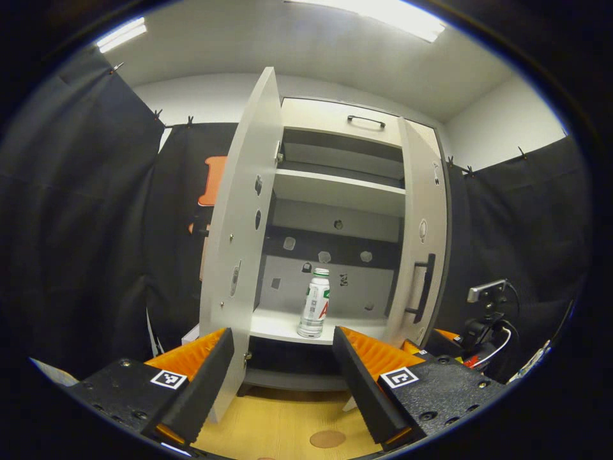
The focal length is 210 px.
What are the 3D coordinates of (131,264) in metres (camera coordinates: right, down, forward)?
(-0.779, 0.176, 0.659)

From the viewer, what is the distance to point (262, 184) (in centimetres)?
36.3

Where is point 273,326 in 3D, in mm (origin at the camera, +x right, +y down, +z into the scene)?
(-82, 289, 482)

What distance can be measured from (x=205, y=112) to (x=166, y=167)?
508 mm

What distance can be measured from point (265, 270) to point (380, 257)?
0.425 metres

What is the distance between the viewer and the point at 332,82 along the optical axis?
4.030 feet

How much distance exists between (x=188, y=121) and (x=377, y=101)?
1.362 meters

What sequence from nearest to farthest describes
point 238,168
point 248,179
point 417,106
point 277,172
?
point 238,168 → point 248,179 → point 277,172 → point 417,106

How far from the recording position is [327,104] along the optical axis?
1.740 feet

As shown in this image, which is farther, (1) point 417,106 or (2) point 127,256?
(1) point 417,106

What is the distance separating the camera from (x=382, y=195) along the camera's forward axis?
0.537m

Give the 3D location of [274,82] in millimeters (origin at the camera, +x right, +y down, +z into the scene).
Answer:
(-51, -327, 297)

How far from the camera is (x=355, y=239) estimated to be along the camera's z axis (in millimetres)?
733

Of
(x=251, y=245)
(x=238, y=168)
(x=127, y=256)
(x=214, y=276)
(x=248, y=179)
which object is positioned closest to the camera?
(x=214, y=276)

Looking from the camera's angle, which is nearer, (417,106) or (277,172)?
(277,172)

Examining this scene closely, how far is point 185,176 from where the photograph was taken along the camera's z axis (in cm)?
87.9

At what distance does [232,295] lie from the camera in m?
0.258

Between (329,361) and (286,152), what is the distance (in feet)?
2.801

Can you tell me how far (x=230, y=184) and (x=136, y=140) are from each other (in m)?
0.923

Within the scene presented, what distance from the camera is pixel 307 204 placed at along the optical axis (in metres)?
0.745

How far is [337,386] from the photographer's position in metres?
0.425

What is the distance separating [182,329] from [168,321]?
87 mm

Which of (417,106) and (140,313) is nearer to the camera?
(140,313)
